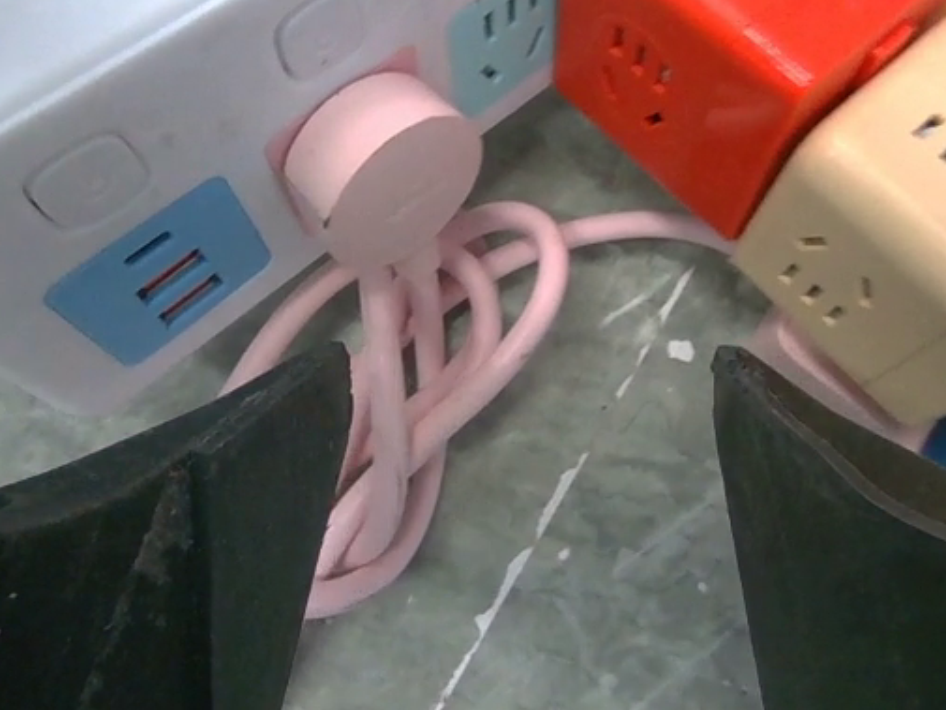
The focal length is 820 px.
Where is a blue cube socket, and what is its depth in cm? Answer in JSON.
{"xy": [167, 272], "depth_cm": 14.3}
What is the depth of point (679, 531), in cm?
20.9
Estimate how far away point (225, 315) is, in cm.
16.6
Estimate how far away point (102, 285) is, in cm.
13.4
